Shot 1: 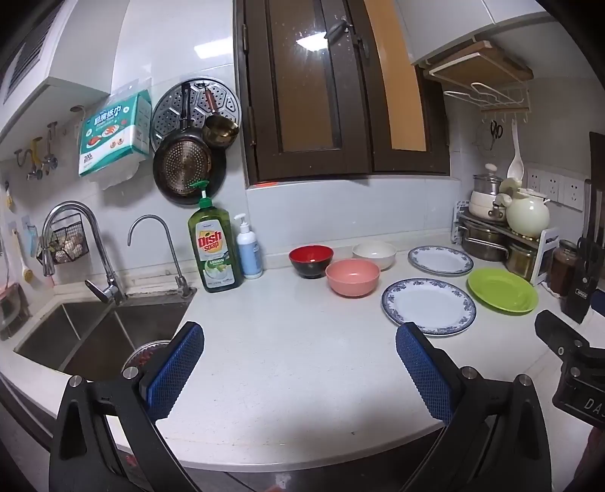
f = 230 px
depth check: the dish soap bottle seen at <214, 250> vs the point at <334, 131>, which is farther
Probably the point at <334, 131>.
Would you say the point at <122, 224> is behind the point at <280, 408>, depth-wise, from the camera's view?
Yep
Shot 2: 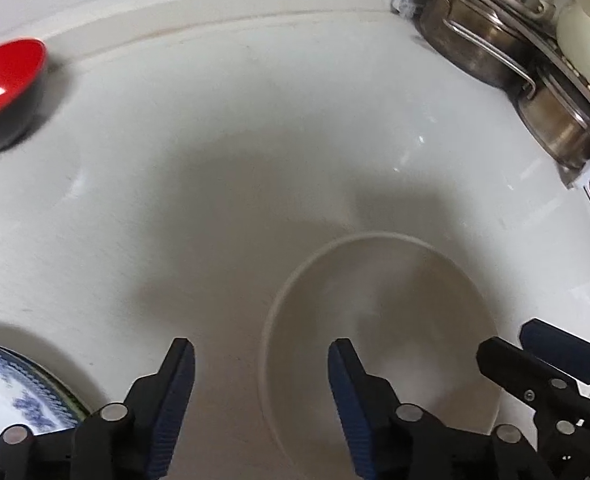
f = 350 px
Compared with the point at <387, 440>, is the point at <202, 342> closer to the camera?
Nope
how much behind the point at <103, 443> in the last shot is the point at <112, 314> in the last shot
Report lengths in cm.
12.6 cm farther.
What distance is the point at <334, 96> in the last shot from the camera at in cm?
Roughly 31.8 cm.
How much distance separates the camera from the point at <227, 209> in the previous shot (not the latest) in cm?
Estimated at 63.5 cm.
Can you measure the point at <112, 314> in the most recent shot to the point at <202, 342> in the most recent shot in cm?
I get 5.7 cm.
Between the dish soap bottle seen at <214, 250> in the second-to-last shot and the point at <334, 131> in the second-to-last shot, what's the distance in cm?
~49.5 cm
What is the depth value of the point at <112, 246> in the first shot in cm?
Looks like 62.1 cm.
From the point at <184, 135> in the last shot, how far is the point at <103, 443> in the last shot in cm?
About 24.1 cm.
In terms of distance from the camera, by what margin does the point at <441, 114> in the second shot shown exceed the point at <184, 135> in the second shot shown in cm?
It's 9.6 cm deeper.
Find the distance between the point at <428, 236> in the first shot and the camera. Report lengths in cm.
73.5 cm, roughly.
